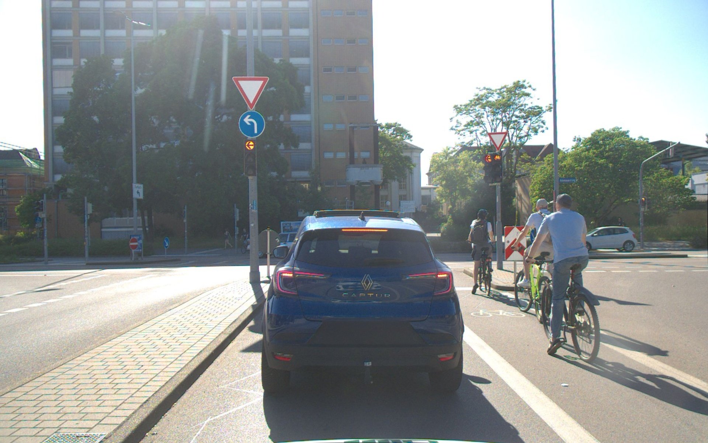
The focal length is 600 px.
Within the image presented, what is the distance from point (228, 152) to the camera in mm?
51526

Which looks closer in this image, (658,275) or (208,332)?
(208,332)

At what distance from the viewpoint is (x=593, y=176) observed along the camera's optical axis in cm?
4204

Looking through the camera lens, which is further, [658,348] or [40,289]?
[40,289]

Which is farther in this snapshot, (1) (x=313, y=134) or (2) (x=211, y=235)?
(1) (x=313, y=134)

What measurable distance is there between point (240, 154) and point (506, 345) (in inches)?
1916

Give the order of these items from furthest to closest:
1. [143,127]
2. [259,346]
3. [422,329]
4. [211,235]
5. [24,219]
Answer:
1. [24,219]
2. [211,235]
3. [143,127]
4. [259,346]
5. [422,329]

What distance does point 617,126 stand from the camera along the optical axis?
156ft

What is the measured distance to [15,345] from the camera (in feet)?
24.7

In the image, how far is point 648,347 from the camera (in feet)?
24.2

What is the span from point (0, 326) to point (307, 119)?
72064 mm

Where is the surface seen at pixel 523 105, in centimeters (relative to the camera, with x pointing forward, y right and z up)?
(7115, 1951, 1278)

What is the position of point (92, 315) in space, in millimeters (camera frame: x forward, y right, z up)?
(10108, -4535, -1571)

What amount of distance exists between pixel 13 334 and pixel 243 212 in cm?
4544

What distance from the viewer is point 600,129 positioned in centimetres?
4657

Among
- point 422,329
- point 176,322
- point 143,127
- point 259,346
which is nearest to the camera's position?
point 422,329

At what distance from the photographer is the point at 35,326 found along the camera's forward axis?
9102 millimetres

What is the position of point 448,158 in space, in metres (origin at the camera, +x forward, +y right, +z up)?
(79.08, 11.81, 7.46)

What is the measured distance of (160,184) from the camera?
4822cm

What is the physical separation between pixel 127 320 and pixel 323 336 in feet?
18.4

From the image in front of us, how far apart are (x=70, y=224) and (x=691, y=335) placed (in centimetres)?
6837

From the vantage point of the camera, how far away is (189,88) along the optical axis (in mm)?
50424

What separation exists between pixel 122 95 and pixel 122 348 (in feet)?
155
